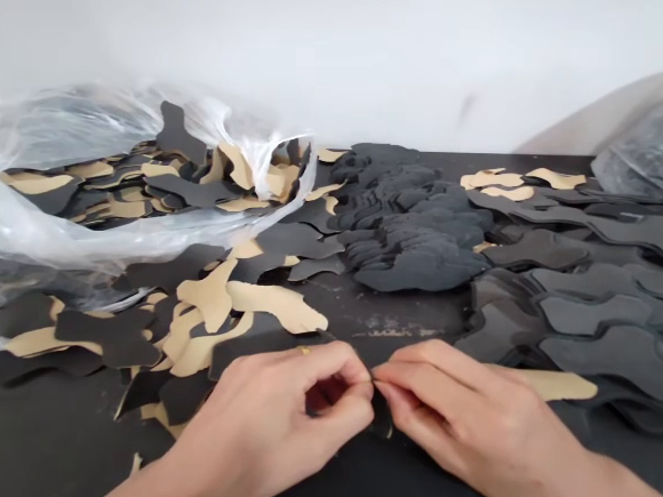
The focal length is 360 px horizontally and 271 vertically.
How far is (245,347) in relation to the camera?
303mm

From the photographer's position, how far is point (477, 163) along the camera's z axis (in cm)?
52.8

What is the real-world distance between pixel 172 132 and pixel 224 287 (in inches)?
9.28

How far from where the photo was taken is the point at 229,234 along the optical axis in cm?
38.7

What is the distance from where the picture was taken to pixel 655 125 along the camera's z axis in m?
0.396

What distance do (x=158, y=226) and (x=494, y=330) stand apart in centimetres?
30.8

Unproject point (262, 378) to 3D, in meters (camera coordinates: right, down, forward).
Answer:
(-0.035, 0.088, 0.206)

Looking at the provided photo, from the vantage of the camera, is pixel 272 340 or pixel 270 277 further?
pixel 270 277

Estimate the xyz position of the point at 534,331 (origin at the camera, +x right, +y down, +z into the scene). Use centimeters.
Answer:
(15.6, 8.3, 27.9)

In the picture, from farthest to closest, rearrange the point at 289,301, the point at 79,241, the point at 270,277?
the point at 270,277 > the point at 289,301 > the point at 79,241

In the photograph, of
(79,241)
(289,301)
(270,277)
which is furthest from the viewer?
(270,277)

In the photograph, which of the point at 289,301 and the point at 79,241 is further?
the point at 289,301

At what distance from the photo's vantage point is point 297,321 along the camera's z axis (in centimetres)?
32.1

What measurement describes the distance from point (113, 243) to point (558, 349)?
1.145 feet

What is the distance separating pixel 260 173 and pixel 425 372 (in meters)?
0.271

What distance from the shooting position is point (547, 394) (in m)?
0.264

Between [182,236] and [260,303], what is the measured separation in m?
0.112

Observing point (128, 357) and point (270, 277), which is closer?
point (128, 357)

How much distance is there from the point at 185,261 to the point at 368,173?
24.0 cm

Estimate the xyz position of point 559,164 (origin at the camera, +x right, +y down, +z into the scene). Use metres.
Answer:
(0.370, -0.180, 0.539)

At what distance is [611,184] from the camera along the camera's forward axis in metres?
0.461

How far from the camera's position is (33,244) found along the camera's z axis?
0.877 ft

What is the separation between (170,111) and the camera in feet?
1.243
